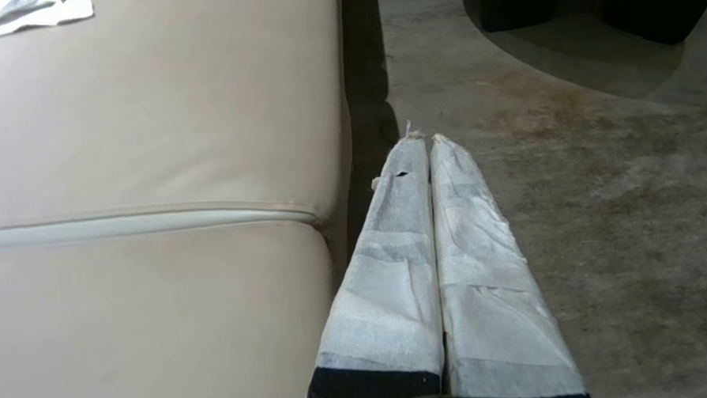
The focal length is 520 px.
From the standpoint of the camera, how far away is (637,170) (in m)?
1.012

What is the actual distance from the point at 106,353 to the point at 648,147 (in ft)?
3.558

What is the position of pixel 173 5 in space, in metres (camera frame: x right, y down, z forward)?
(-0.241, -0.260, 0.686)

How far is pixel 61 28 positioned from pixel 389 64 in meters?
0.841

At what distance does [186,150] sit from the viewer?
1.582 feet

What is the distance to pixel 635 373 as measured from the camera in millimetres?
735

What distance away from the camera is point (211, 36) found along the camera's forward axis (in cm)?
62.5

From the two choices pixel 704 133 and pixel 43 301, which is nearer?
pixel 43 301

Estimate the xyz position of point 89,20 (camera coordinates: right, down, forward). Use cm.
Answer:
(-33.9, -22.9, 66.3)

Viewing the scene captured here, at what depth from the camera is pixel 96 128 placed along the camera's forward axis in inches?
20.25

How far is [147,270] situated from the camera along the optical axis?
0.396 m

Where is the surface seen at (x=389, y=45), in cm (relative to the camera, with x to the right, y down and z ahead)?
(10.2, -42.7, 140.4)

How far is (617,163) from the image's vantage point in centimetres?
102.9

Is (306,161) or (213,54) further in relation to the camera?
(213,54)

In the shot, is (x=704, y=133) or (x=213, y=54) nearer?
(x=213, y=54)

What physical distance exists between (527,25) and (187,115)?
1201mm

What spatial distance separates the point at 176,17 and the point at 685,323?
872 millimetres

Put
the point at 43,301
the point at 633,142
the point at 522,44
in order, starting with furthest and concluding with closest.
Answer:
the point at 522,44 > the point at 633,142 > the point at 43,301

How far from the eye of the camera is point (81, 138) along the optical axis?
0.505 meters

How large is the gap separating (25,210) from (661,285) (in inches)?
35.08

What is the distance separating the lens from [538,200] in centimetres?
97.5

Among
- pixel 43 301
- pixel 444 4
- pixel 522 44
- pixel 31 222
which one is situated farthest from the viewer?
pixel 444 4

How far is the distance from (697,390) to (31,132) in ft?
2.952
